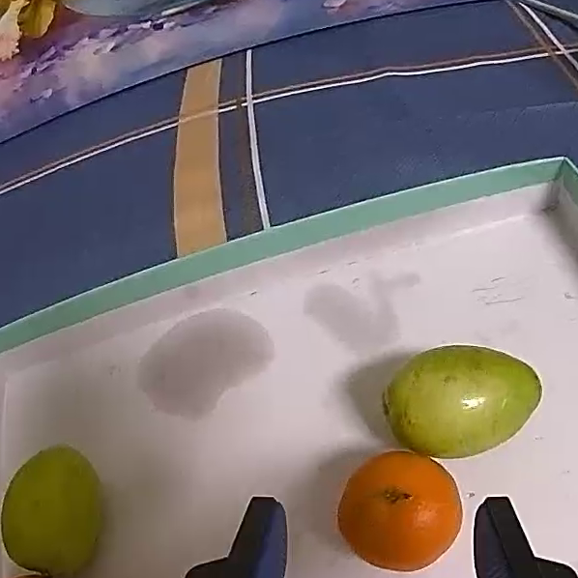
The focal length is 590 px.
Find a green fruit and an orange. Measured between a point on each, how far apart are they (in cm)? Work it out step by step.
Green fruit: at (455, 401), depth ≈ 18.5 cm
Orange: at (402, 515), depth ≈ 17.1 cm
Offset in the image plane ≈ 3.7 cm
Depth offset = 18.5 - 17.1 = 1.4 cm
Total distance = √(offset in the image plane² + depth offset²) = √(3.7² + 1.4²) = 4.0 cm
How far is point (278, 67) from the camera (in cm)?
34.7
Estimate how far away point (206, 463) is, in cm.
22.0
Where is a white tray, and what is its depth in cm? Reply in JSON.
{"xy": [224, 375], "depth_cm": 23.9}
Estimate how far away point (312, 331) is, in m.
0.244
